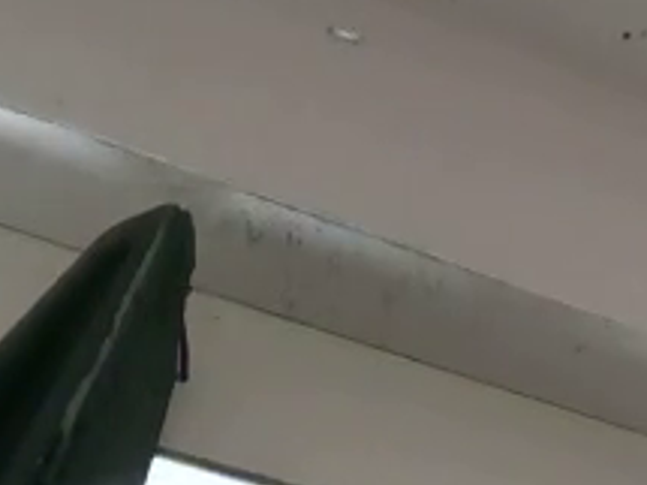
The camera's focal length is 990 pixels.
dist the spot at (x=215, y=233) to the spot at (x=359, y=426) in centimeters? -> 3.8 cm.
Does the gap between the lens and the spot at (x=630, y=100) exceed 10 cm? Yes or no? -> Yes.
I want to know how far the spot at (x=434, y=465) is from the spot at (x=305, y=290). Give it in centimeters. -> 3.6 cm.
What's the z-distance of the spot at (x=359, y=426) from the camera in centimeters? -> 14.0 cm.
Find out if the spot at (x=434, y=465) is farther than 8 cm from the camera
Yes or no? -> Yes.
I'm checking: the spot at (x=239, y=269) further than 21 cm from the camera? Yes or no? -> No.
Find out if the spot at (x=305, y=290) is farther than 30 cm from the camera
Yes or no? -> No.
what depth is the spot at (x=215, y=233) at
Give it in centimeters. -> 15.6 cm.
